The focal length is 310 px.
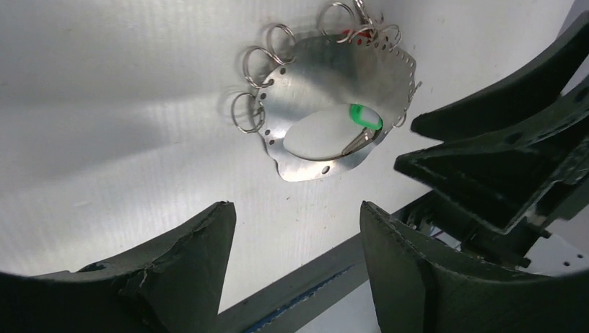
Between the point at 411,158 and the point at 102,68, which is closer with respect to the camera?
the point at 102,68

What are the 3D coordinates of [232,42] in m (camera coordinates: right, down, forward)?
(-0.034, -0.069, 0.175)

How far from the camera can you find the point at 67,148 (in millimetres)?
142

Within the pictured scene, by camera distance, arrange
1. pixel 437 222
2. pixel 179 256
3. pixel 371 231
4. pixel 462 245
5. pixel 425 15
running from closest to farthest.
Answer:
pixel 179 256 → pixel 371 231 → pixel 425 15 → pixel 462 245 → pixel 437 222

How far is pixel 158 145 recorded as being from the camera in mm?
171

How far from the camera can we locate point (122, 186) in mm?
167

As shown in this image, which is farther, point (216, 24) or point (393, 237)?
point (216, 24)

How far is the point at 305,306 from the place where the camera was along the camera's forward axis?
15.06 inches

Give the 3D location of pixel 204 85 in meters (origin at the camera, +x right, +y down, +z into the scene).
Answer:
(-0.050, -0.045, 0.174)

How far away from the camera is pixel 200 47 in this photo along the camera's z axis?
16.4 centimetres

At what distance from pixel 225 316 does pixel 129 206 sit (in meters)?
0.156

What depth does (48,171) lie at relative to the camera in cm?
14.1

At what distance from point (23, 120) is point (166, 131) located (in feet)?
0.195

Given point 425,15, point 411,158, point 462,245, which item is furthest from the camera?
point 462,245

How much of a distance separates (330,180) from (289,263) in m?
0.094

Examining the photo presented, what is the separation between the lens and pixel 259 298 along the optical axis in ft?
0.999

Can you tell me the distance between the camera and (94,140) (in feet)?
0.487

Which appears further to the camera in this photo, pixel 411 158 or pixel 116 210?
pixel 411 158

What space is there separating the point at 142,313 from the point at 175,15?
0.135 m

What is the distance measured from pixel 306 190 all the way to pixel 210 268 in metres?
0.173

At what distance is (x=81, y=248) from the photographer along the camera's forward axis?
0.545ft

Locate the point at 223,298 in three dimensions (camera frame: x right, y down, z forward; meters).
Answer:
(-0.060, 0.112, 0.266)

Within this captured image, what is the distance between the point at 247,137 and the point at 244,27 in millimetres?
68
